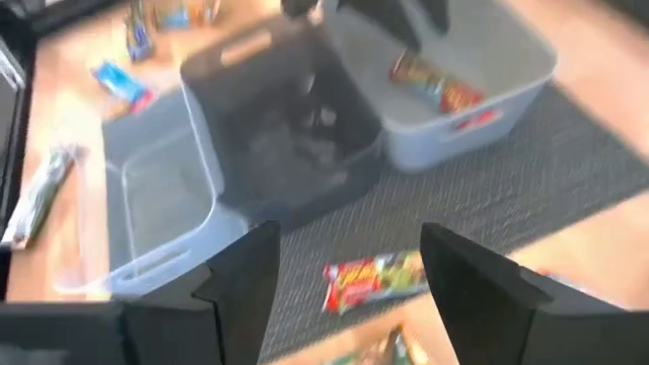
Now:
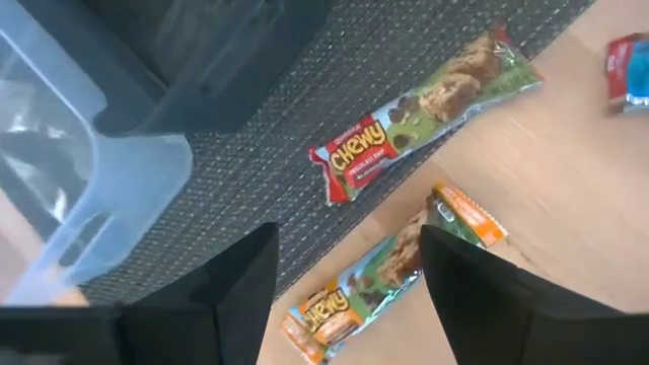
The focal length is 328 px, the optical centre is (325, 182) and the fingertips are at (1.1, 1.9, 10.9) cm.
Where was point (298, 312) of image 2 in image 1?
out of view
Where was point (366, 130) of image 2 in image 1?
[367, 266]
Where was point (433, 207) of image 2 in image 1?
[393, 340]
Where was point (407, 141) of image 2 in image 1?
[388, 286]
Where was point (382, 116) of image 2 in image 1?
[380, 262]
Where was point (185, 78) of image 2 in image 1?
[276, 197]
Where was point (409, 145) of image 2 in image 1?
[389, 289]
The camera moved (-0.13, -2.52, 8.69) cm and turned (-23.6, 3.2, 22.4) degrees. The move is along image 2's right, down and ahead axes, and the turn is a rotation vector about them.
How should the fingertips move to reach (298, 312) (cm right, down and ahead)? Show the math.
Match in image 1: out of view, so can't triangulate
Estimated depth ≈ 18.3 cm
Right of the camera = (x - centre x) * depth / focal length = (298 - 325) * 18.3 / 328 = -1.5 cm
Down from the camera = (y - centre y) * depth / focal length = (312 - 182) * 18.3 / 328 = 7.3 cm
Offset = (right, down, depth) - fingertips = (-1.5, 7.3, 18.3) - (1.1, 1.9, 10.9) = (-2.6, 5.4, 7.4) cm
Between the fingers? no
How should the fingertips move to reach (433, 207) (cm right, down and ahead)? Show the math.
Match in image 1: (393, 340)
Lens distortion: small
Without the rotation = (393, 340) rotated by (23.6, -3.2, -22.4) degrees = (394, 166)
Shift in y = 166 - 207 = -41 px
Pixels from centre = 166 - 182 = -16 px
Depth = (focal length * move down - pixels from centre * move ahead) / shift = (328 * (-2.52) - (-16) * 8.69) / (-41) = (-826.56 - (-139.04)) / (-41) = -687.52 / (-41) = 16.8 cm
Right of the camera = (x - centre x) * depth / focal length = (433 - 325) * 16.8 / 328 = 5.5 cm
Down from the camera = (y - centre y) * depth / focal length = (207 - 182) * 16.8 / 328 = 1.3 cm
Offset = (right, down, depth) - fingertips = (5.5, 1.3, 16.8) - (1.1, 1.9, 10.9) = (4.4, -0.6, 5.9) cm
Between the fingers? no
